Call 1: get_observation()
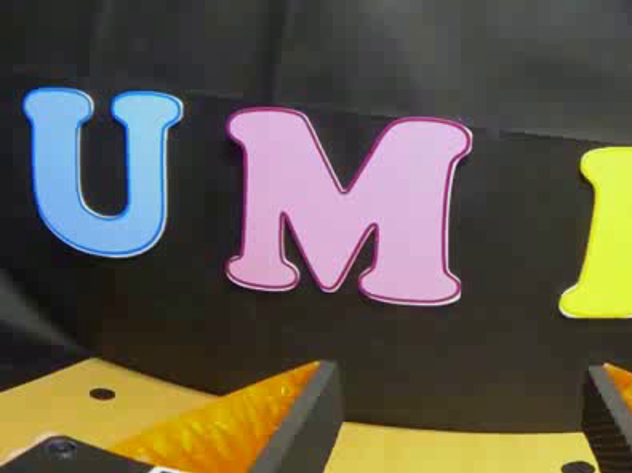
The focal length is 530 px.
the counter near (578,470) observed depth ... 670 mm.
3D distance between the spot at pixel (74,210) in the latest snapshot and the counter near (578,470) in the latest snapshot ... 950 mm.
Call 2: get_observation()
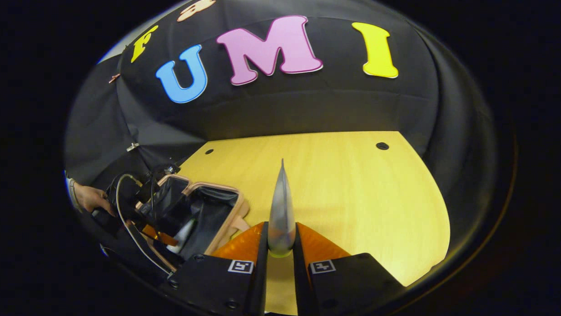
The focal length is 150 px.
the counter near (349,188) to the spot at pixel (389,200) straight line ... 125 mm.
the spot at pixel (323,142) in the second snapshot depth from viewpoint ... 604 mm.
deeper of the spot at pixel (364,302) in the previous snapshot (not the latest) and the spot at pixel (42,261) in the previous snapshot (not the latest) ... The spot at pixel (42,261) in the previous snapshot (not the latest).
